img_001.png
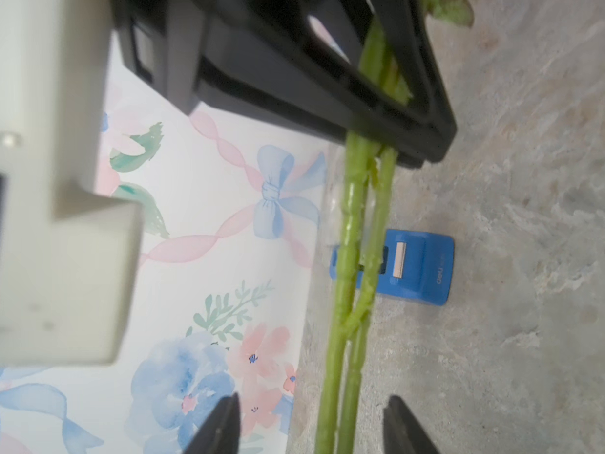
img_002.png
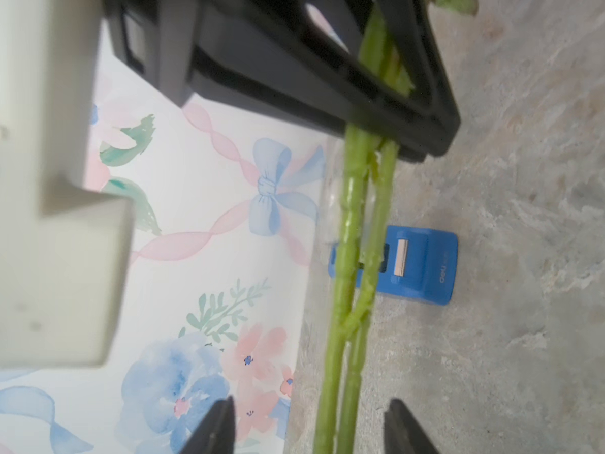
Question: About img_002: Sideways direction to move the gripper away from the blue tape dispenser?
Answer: left

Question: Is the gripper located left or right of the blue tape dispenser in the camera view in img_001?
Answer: left

